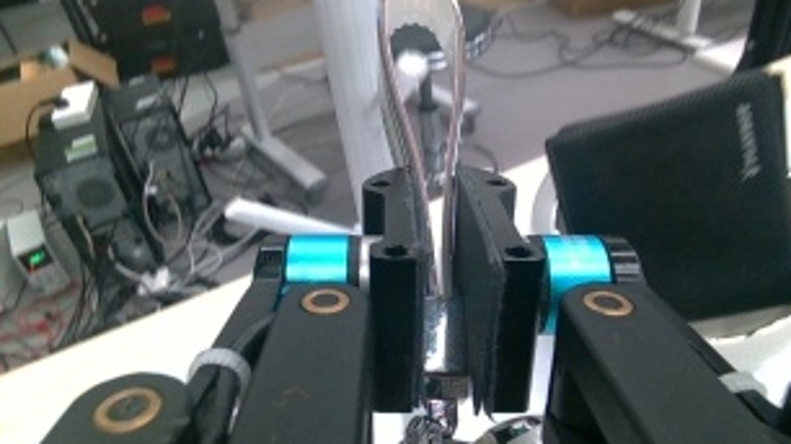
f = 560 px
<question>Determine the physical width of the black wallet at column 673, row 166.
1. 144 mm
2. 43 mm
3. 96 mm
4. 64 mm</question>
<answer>3. 96 mm</answer>
